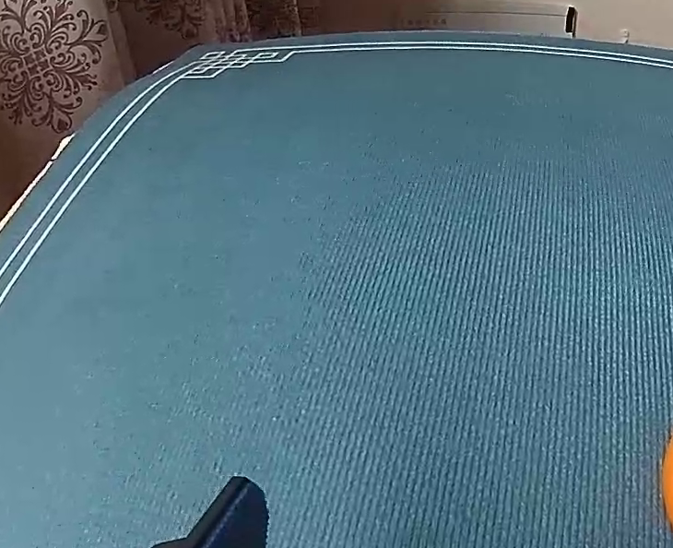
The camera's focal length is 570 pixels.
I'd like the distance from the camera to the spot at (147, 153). Roughly 32.3 cm.
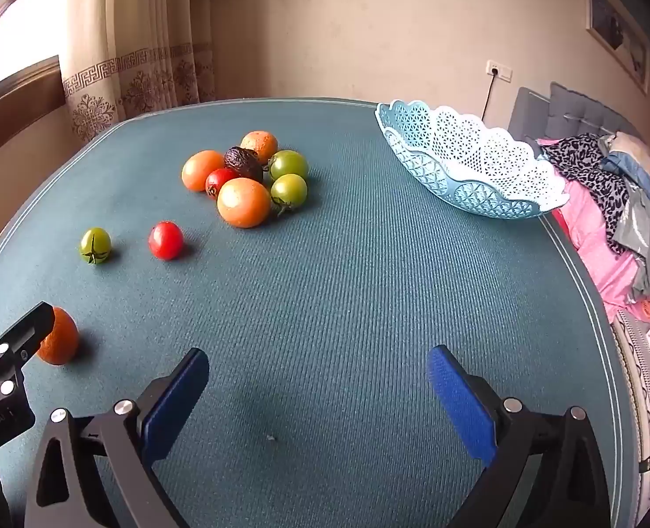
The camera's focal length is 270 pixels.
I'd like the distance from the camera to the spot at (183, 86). Roughly 82.3 cm.
